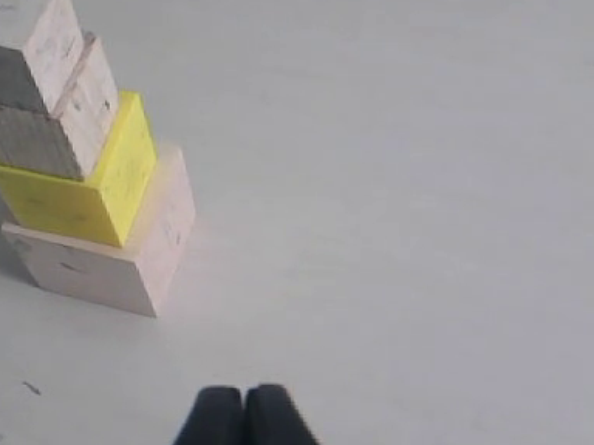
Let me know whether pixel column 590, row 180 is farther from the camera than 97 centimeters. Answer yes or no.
no
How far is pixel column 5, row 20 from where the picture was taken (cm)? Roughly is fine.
about 28 centimeters
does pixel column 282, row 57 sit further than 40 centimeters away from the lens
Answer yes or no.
yes
